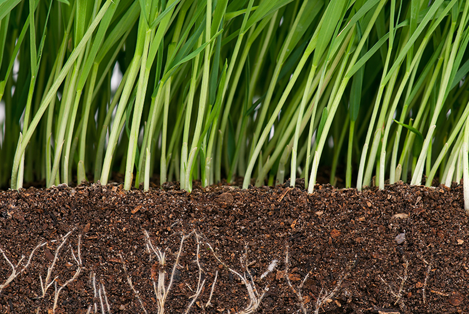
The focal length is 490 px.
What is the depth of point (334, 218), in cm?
17.7
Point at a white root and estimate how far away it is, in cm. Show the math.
Location: (52, 266)
Edges: (41, 297), (73, 229)
Span in pixels = sqrt((73 - 41)^2 + (297 - 229)^2) = 75 px
True span: about 2.6 cm
Depth = focal length * true span / span in pixels = 490 * 2.6 / 75 = 17.0 cm
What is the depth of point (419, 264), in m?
0.176
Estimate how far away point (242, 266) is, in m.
0.174
